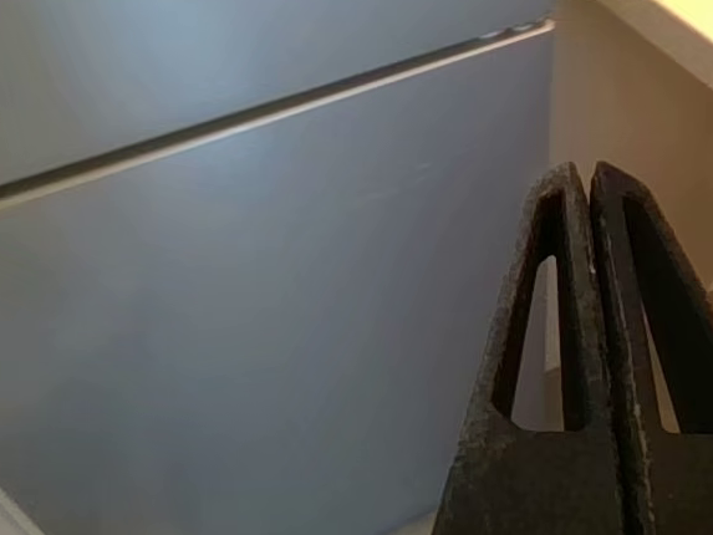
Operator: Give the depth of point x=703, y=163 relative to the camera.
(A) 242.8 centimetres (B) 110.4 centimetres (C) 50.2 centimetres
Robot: (B)
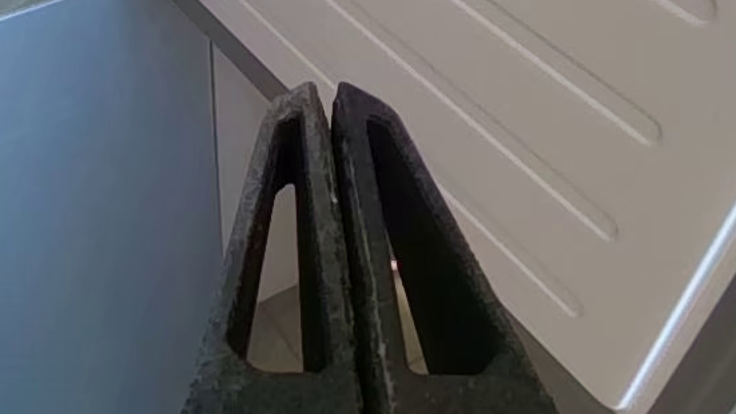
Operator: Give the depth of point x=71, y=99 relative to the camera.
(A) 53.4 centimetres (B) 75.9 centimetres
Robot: (B)
